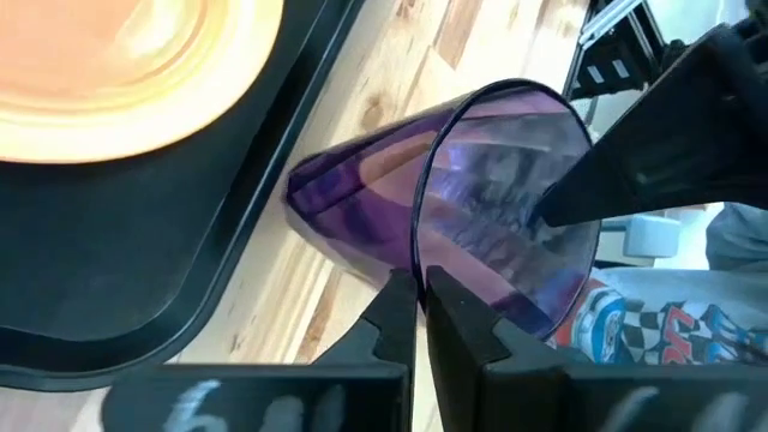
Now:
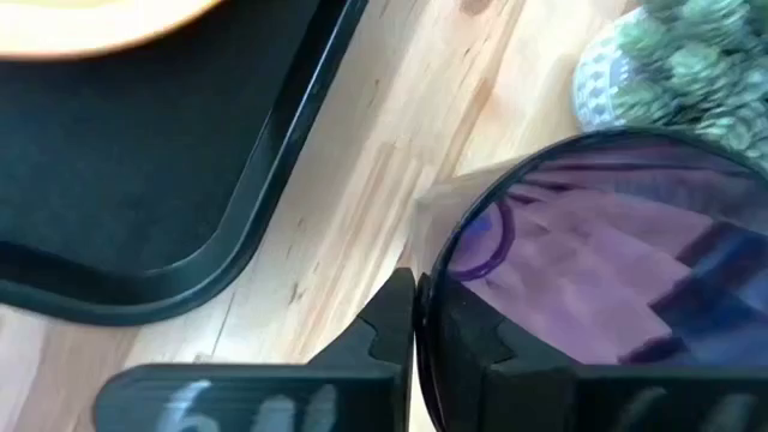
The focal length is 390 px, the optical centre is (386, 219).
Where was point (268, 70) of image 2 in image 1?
[221, 166]
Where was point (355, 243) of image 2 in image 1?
[283, 298]
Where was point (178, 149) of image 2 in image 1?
[141, 229]
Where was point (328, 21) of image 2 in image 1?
[271, 133]
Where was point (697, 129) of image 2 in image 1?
hidden
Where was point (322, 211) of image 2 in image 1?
[258, 275]
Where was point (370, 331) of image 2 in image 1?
on the gripper
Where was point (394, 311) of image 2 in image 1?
on the gripper
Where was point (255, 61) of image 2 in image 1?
[211, 159]
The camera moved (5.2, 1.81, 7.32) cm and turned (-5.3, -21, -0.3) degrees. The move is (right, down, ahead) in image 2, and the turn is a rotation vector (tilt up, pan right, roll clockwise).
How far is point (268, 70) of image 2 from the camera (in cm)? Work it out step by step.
Same point in image 1: (221, 166)
Lens distortion: small
Without the rotation = (221, 166) rotated by (5.3, 21, 0.3) degrees = (372, 134)
Parallax in x = 372 − 268 = 104 px
Pixels from centre = 372 − 386 = -14 px
Depth = (focal length × move right − pixels from centre × move ahead) ÷ parallax = (390 × 5.2 − (-14) × 7.32) ÷ 104 = (2028 − (-102.48)) ÷ 104 = 2130.48 ÷ 104 = 20.5 cm
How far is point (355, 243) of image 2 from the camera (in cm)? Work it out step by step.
Same point in image 1: (283, 298)
Lens distortion: small
Without the rotation = (283, 298) rotated by (5.3, 21, 0.3) degrees = (429, 259)
Parallax in x = 429 − 355 = 74 px
Pixels from centre = 429 − 386 = 43 px
Depth = (focal length × move right − pixels from centre × move ahead) ÷ parallax = (390 × 5.2 − 43 × 7.32) ÷ 74 = (2028 − 314.76) ÷ 74 = 1713.24 ÷ 74 = 23.2 cm
